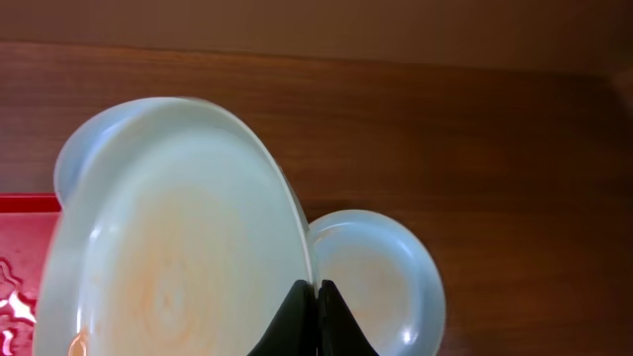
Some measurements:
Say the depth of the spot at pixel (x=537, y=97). Approx. 21.3 in.
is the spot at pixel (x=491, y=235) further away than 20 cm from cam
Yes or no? Yes.
